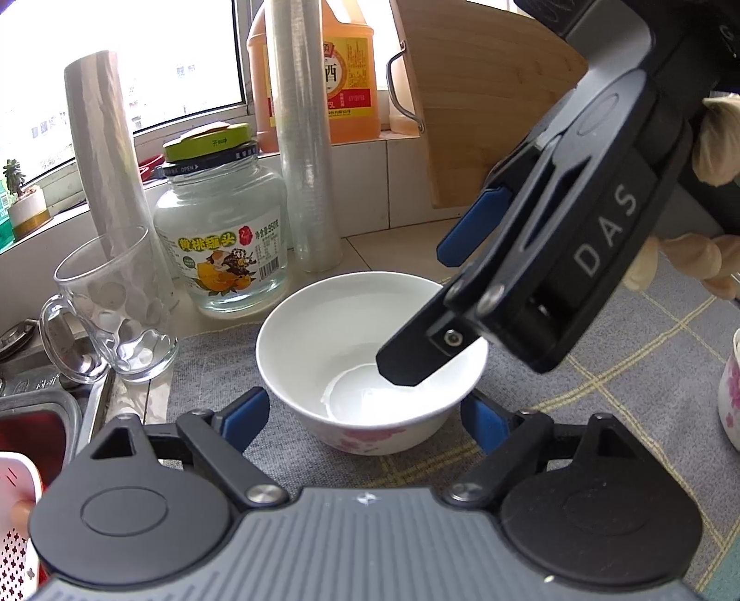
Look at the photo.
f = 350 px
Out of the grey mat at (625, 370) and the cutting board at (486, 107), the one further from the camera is the cutting board.
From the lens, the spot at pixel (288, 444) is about 17.3 centimeters away.
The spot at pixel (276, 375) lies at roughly 15.5 centimeters from the camera.
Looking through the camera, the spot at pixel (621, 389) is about 18.1 centimeters away.
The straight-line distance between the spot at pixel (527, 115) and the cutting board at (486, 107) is 5.8 centimeters.
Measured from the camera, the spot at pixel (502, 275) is 6.5 centimeters away.
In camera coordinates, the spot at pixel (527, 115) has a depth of 30.4 centimeters.
